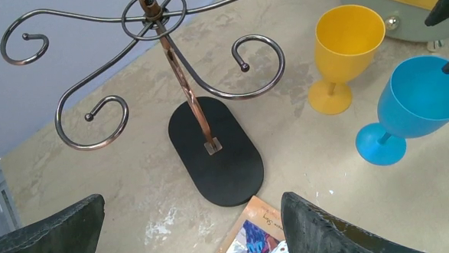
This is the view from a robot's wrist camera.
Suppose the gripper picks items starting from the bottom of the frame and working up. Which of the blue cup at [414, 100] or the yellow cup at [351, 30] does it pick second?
The yellow cup
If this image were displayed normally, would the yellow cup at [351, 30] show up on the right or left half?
Right
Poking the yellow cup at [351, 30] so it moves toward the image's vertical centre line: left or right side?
Right
